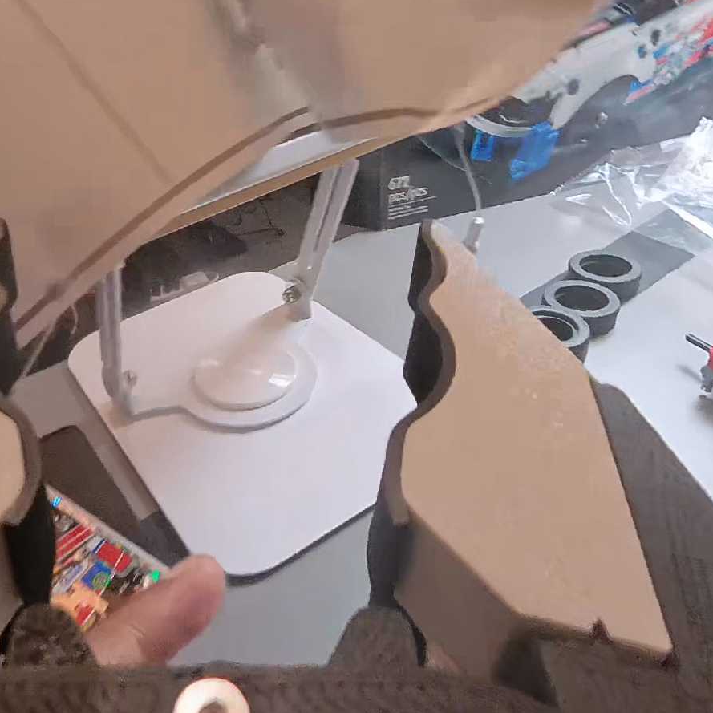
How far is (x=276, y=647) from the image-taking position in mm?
273

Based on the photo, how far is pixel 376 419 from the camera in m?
0.370

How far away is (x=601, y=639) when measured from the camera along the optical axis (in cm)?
7.0

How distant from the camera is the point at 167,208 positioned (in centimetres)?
17.7

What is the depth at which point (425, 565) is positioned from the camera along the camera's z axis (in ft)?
0.248

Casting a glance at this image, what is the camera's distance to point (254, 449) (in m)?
0.350

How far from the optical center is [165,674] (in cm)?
5.4
